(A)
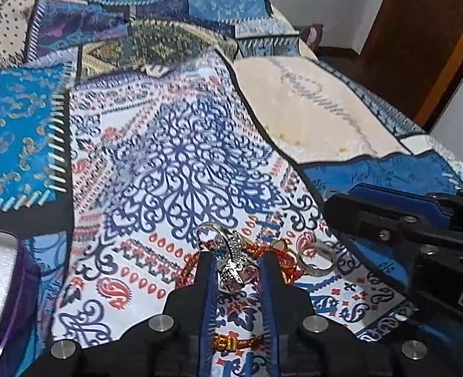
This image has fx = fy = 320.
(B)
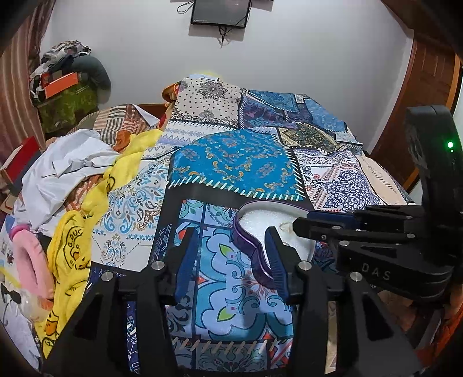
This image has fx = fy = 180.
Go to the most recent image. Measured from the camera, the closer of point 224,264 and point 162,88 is point 224,264.
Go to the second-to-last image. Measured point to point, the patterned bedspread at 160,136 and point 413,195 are 16.1 cm apart.
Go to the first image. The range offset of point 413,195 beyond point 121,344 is 7.4 cm.
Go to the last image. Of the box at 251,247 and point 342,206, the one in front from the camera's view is the box at 251,247.
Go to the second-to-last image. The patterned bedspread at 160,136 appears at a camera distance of 21.3 cm.
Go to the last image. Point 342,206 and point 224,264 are 18.1 cm apart.
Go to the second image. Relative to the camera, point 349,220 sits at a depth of 13.3 cm.
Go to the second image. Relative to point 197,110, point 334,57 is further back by 54.9 cm.
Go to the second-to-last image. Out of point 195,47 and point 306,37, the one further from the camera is point 306,37.
